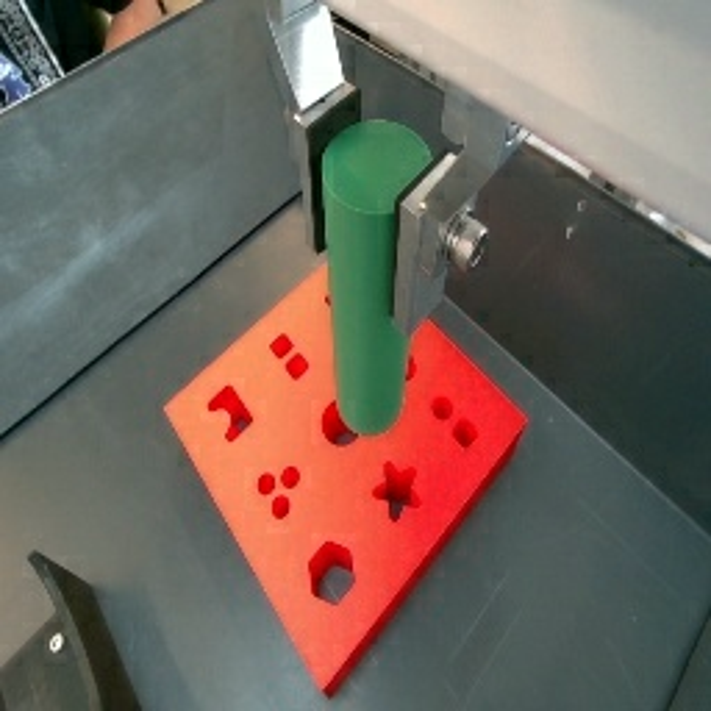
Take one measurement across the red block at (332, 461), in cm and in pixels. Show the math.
Real size: about 23.0 cm
Edge pixels: (225, 354), (429, 558)
Apparent size = sqrt((429 - 225)^2 + (558 - 354)^2) = 288 px
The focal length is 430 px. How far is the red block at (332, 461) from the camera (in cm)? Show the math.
Distance = focal length * real size / apparent size = 430 * 23.0 / 288 = 34.3 cm
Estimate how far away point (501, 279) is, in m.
0.434
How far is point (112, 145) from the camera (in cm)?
48.9
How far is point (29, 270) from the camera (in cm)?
45.6
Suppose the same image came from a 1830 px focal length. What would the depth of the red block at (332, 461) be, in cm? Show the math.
Distance = focal length * real size / apparent size = 1830 * 23.0 / 288 = 146.1 cm
